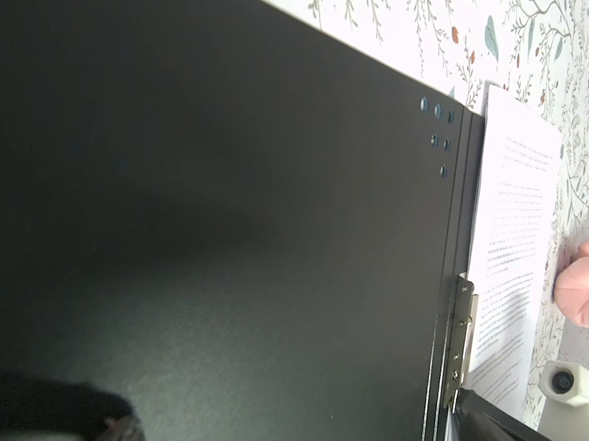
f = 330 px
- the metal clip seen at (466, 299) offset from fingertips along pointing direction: 0.130m
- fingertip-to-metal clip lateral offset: 0.116m to the right
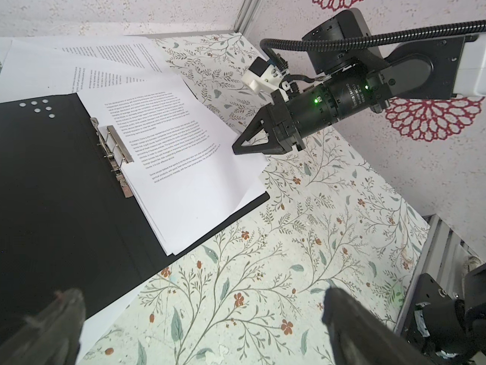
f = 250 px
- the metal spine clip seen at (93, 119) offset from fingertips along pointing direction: 0.331m
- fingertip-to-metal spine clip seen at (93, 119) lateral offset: 0.181m to the left
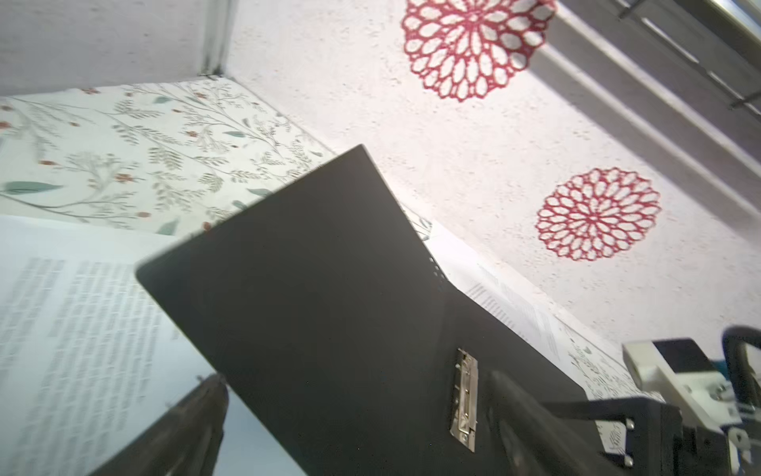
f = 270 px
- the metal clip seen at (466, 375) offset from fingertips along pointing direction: 0.139m
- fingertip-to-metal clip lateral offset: 0.125m to the right
